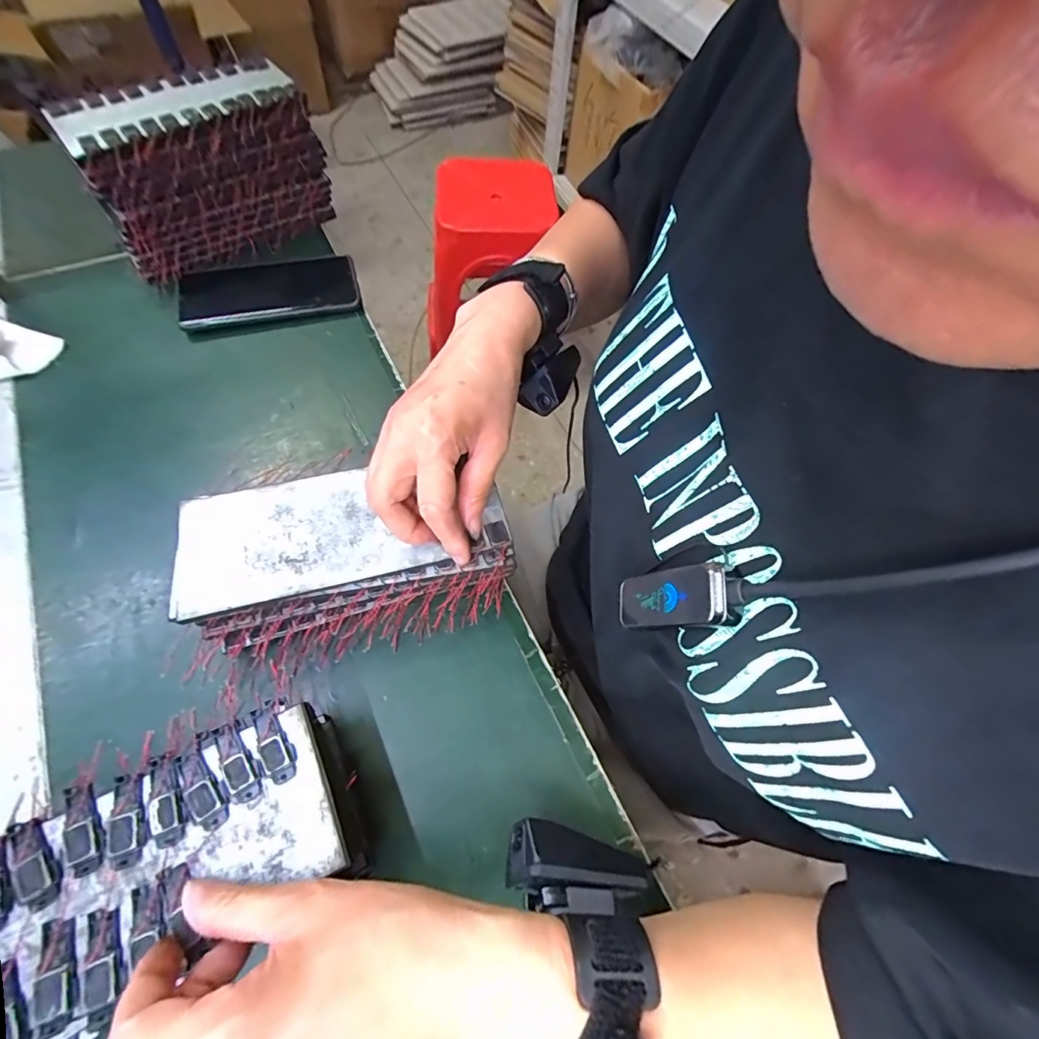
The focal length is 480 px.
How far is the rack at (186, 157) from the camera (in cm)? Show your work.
Endpoints: (87, 186), (306, 105)
Actual size ≈ 22.8 cm
Size in the image = sqrt((306 - 87)^2 + (186 - 105)^2) = 233 px
Depth = focal length * actual size / size in the image = 480 * 22.8 / 233 = 47.0 cm
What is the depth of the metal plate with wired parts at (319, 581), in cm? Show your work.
Endpoints: (169, 597), (511, 531)
Actual size ≈ 23.7 cm
Size in the image = sqrt((511 - 169)^2 + (597 - 531)^2) = 348 px
Depth = focal length * actual size / size in the image = 480 * 23.7 / 348 = 32.7 cm
